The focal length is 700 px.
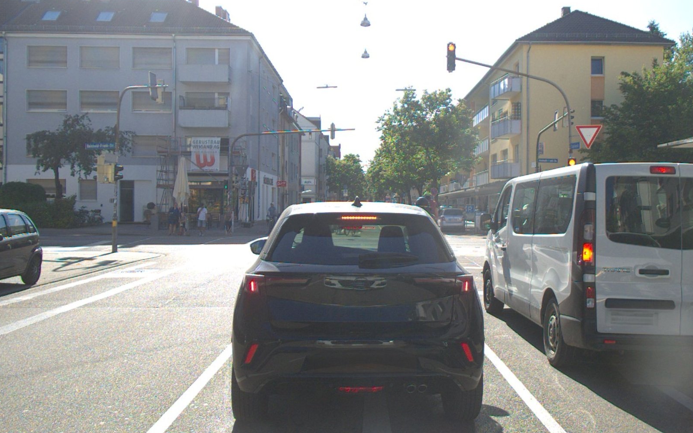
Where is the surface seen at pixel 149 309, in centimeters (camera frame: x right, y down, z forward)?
(-292, 132, 1053)

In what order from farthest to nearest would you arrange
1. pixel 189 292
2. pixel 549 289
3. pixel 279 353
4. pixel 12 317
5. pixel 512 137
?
1. pixel 512 137
2. pixel 189 292
3. pixel 12 317
4. pixel 549 289
5. pixel 279 353

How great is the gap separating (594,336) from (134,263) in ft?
51.0

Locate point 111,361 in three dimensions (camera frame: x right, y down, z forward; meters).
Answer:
(-2.35, 1.39, 7.15)

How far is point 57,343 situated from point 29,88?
44.0 metres

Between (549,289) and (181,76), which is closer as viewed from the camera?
(549,289)

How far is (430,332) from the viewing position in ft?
14.6

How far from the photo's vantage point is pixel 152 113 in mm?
47289

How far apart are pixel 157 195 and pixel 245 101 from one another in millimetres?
8408

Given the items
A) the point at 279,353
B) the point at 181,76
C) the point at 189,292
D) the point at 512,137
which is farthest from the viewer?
the point at 512,137

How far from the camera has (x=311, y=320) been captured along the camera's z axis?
468 cm

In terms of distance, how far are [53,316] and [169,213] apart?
1386 inches

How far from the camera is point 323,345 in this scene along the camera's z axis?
14.7ft

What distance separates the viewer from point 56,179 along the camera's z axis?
140ft

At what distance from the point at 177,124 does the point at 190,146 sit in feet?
5.21

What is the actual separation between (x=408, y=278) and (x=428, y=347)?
0.48 m

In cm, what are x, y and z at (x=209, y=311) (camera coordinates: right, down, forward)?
(-200, 132, 1032)

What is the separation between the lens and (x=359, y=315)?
4.50 metres

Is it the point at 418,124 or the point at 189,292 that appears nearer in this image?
the point at 189,292

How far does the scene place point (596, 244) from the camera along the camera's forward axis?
6193 mm

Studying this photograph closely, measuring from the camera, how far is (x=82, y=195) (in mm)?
47556

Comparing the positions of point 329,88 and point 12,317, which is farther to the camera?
point 329,88

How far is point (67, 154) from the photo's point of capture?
128 feet
